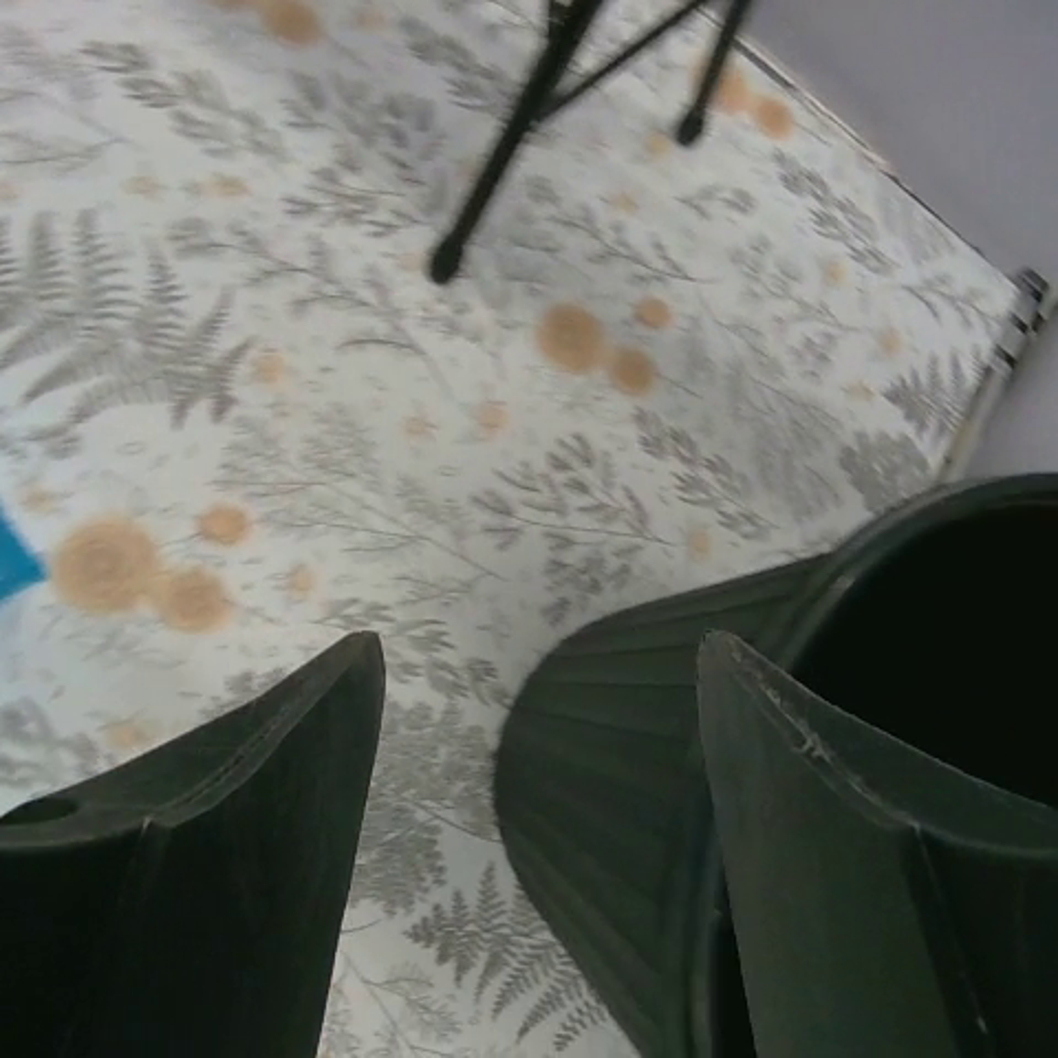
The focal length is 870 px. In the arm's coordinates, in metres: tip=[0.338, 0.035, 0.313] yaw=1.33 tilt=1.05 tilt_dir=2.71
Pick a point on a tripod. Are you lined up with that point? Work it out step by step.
Tripod: pixel (543, 98)
Where the gripper would land if it went straight down: (356, 661)
Error right in the picture ≈ 0.054 m
Error up in the picture ≈ 0.228 m
Picture right, in the arm's axes = (cos(yaw), sin(yaw)) = (cos(1.33), sin(1.33)) = (0.238, 0.971)
Picture up, in the arm's axes = (-sin(yaw), cos(yaw)) = (-0.971, 0.238)
Move = error right × picture right + error up × picture up = 0.054 × (0.238, 0.971) + 0.228 × (-0.971, 0.238) = (-0.209, 0.107) m
Goal = tip + move = (0.338, 0.035) + (-0.209, 0.107) = (0.129, 0.142) m
Length of the move = √((-0.209)² + 0.107²) = 0.235 m
Lined up (within 0.02 m)? 0.235 ≥ 0.02, so no
